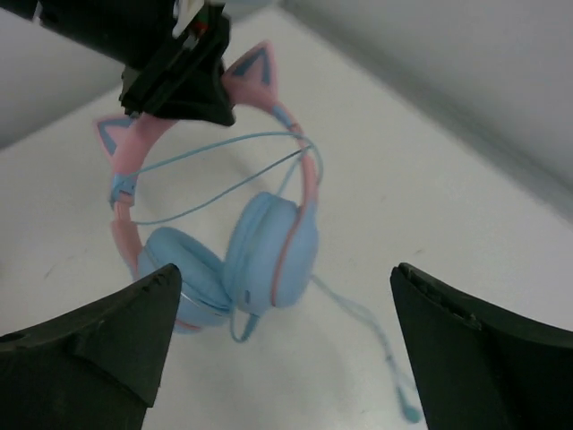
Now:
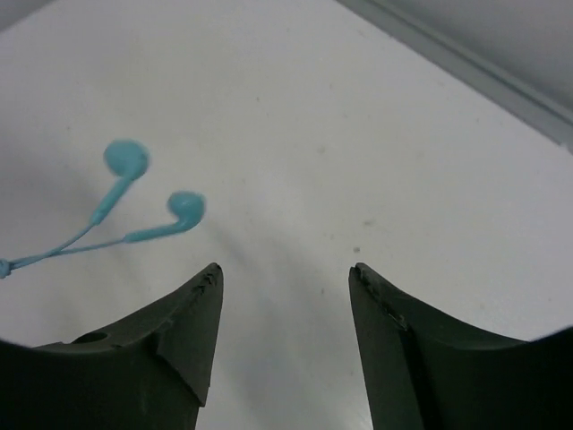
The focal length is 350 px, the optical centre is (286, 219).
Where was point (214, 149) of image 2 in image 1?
[295, 193]
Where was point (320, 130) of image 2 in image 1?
[373, 185]
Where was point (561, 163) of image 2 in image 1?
[537, 218]
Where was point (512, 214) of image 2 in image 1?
[506, 251]
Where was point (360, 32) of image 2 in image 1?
[397, 114]
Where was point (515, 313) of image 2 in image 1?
hidden
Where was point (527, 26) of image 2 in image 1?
[514, 124]
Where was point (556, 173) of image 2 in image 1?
[534, 225]
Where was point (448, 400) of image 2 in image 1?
on the gripper
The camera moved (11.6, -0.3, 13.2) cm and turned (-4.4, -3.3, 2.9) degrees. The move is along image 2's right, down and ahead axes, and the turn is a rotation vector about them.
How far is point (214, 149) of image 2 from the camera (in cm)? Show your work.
Match in image 1: (295, 193)
Lens distortion: small
Corrected for the turn = (295, 193) rotated by (4.4, 3.3, -2.9) degrees = (313, 165)
Shift in x = 313 - 214 = 99 px
Pixels from centre = 313 - 286 = 27 px
Depth = (focal length * move right - pixels from centre * move ahead) / shift = (350 * 11.6 - 27 * 13.2) / 99 = (4060 - 356.4) / 99 = 3703.6 / 99 = 37.4 cm
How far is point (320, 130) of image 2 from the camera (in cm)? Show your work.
Match in image 1: (373, 185)
Lens distortion: small
Corrected for the turn = (373, 185) rotated by (4.4, 3.3, -2.9) degrees = (393, 152)
Shift in x = 393 - 320 = 73 px
Pixels from centre = 393 - 286 = 107 px
Depth = (focal length * move right - pixels from centre * move ahead) / shift = (350 * 11.6 - 107 * 13.2) / 73 = (4060 - 1412.4) / 73 = 2647.6 / 73 = 36.3 cm
